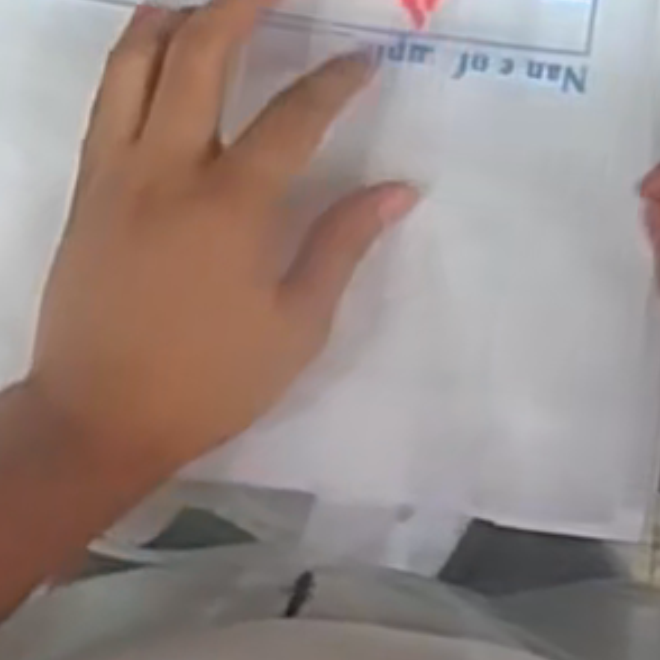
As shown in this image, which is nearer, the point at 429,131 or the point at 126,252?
the point at 126,252

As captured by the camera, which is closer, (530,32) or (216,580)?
(530,32)

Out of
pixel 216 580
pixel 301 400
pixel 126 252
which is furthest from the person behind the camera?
pixel 216 580

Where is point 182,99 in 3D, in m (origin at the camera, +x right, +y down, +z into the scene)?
(-0.045, -0.070, 0.462)

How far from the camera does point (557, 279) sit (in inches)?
19.40

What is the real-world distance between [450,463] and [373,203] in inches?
3.46

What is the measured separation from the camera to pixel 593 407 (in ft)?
1.578

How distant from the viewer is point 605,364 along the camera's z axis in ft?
1.584

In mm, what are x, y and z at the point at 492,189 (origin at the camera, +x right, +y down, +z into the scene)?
(54, -47, 503)

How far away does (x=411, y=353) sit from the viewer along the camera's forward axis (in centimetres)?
50.2

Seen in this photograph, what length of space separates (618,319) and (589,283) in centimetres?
1.5

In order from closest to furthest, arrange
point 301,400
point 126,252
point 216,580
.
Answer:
point 126,252 → point 301,400 → point 216,580

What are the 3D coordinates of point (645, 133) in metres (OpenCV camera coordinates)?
(0.102, -0.063, 0.486)

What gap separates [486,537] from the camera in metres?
0.979

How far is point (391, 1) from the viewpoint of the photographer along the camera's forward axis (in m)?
0.511

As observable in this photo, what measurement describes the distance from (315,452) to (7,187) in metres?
0.134

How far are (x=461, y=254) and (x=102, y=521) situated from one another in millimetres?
149

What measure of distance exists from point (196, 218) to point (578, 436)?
138 mm

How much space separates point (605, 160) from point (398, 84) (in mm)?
74

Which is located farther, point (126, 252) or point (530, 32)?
point (530, 32)

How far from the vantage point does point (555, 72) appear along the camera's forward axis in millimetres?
498

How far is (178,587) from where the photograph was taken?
22.37 inches

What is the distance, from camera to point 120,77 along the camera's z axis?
47.1cm
